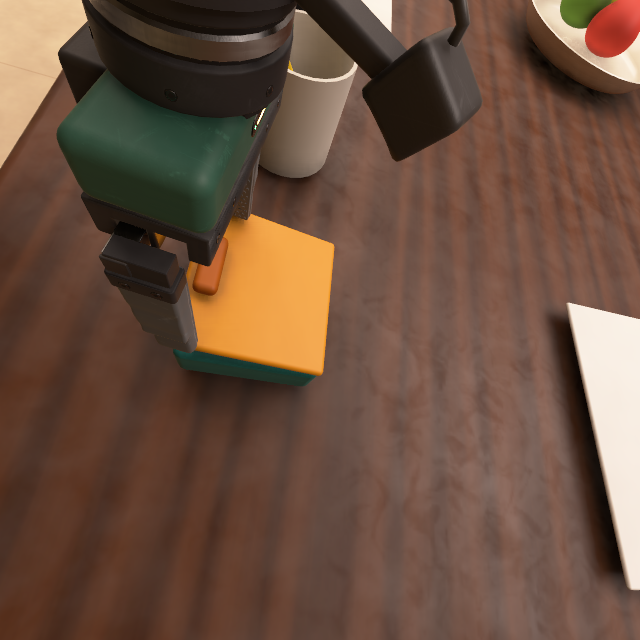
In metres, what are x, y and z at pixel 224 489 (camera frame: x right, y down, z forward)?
(-0.079, 0.141, 0.286)

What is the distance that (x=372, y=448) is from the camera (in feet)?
1.08

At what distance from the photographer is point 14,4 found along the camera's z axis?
140.0cm

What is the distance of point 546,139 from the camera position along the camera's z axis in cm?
61.0

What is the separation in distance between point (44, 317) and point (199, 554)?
23.7cm

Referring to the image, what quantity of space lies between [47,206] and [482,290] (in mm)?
491

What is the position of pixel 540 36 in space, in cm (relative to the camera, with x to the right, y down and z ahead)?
(42.9, -55.1, 66.9)

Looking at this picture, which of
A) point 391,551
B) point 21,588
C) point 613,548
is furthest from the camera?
point 613,548

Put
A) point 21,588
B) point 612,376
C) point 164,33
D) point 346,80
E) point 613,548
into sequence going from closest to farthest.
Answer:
point 164,33 → point 21,588 → point 346,80 → point 613,548 → point 612,376

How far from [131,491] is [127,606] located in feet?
0.24

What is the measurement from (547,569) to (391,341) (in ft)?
0.86

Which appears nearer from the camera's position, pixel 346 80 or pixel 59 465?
pixel 59 465

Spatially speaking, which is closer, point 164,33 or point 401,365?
point 164,33

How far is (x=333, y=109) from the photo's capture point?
1.160 ft

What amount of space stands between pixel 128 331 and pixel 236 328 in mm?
124

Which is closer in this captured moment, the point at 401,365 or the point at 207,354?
the point at 207,354

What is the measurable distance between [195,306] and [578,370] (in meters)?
0.46

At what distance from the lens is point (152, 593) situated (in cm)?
25.1

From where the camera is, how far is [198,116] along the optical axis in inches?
4.41

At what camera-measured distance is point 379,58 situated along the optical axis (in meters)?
0.09

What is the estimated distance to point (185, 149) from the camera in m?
0.11

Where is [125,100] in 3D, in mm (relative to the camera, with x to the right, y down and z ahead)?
(-61, -69, 108)

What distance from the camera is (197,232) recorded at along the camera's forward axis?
0.12 meters
